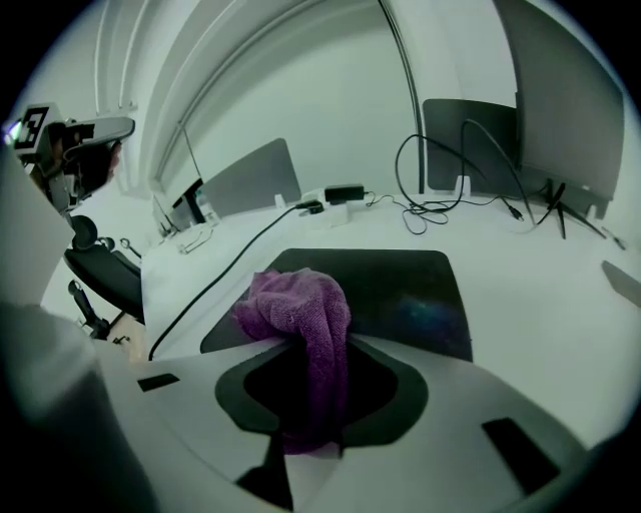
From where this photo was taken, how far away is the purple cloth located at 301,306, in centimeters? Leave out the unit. 9.9
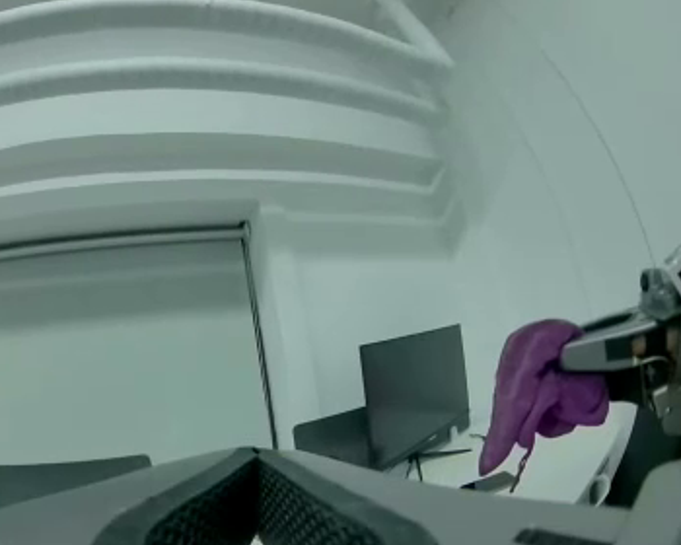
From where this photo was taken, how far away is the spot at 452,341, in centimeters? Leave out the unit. 113.9
